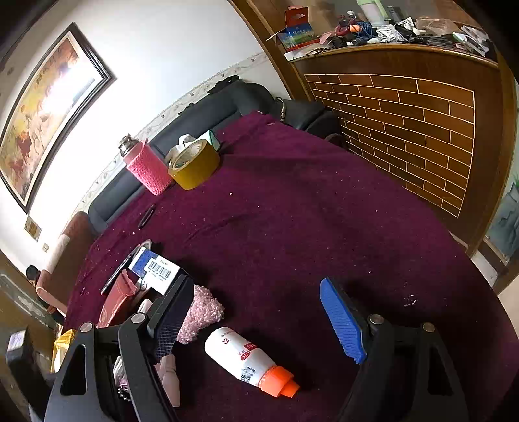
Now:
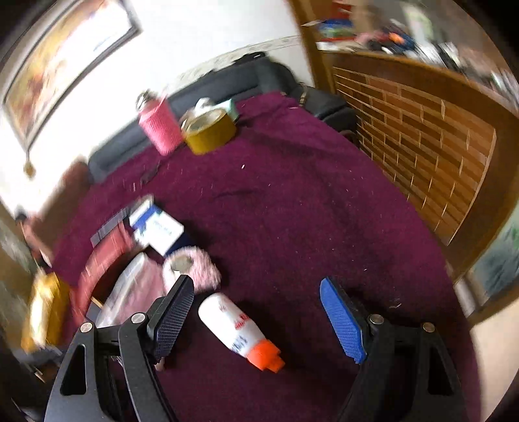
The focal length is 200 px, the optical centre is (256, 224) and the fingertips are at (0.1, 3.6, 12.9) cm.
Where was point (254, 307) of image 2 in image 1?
[260, 334]
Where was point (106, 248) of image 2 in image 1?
[112, 295]
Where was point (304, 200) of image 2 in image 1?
[295, 213]
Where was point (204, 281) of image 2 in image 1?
[206, 316]
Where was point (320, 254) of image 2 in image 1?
[318, 264]
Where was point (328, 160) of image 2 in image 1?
[314, 168]
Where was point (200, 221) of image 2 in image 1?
[197, 256]
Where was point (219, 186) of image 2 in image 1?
[211, 218]
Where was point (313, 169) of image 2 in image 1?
[299, 180]
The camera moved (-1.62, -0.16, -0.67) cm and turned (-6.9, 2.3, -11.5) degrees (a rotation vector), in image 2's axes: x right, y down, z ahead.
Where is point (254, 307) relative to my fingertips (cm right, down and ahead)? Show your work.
Same point in image 1: (260, 334)
Lens distortion: too large to triangulate
Estimated depth ≈ 15.4 cm
Right of the camera ≈ -0.2 cm
Down from the camera ≈ 6.9 cm
Offset = (right, down, depth) − fingertips = (-0.2, 6.9, 15.4) − (0.1, 3.6, 12.9) = (-0.3, 3.3, 2.5) cm
Would the fingertips close on that exact spot? no
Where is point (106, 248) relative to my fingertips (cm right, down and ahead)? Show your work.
Same point in image 1: (112, 295)
Lens distortion: too large to triangulate
Estimated depth ≈ 23.4 cm
Right of the camera ≈ -22.4 cm
Down from the camera ≈ 3.6 cm
Offset = (right, down, depth) − fingertips = (-22.4, 3.6, 23.4) − (0.1, 3.6, 12.9) = (-22.5, 0.0, 10.5) cm
Would the fingertips close on that exact spot? no
